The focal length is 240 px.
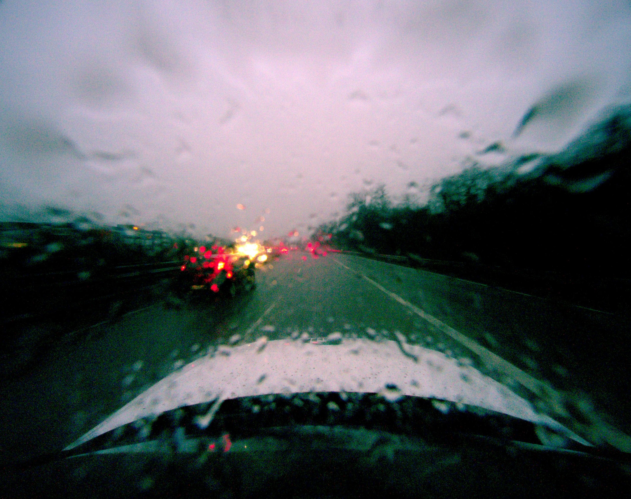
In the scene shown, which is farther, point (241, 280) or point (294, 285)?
point (294, 285)

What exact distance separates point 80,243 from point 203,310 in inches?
1156

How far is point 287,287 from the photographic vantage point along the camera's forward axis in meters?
9.54

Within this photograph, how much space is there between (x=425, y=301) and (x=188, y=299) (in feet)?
20.4

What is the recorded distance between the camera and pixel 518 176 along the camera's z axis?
13.6 metres

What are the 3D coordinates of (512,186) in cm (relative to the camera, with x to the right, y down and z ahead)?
(1173, -373, 1441)

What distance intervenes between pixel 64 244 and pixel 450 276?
1346 inches

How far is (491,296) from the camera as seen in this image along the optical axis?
7.34m

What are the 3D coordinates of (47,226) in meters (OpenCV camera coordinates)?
(-26.24, -2.02, 22.77)

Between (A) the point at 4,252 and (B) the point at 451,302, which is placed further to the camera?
(A) the point at 4,252

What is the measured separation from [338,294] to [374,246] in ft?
88.2

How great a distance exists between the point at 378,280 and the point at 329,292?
3498mm

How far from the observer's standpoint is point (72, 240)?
24.8m

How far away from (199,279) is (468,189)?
2091 inches

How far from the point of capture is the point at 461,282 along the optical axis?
34.4 ft

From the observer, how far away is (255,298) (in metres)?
7.66

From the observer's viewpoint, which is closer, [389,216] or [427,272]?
[427,272]

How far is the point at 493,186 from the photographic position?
14.7m

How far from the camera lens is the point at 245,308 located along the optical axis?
634 centimetres

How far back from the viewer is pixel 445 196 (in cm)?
4662

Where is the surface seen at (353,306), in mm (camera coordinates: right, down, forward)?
(903, 1559, 6364)

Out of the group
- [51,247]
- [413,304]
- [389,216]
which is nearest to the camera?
[413,304]

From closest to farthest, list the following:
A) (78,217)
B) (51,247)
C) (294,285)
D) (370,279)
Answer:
(294,285), (370,279), (51,247), (78,217)
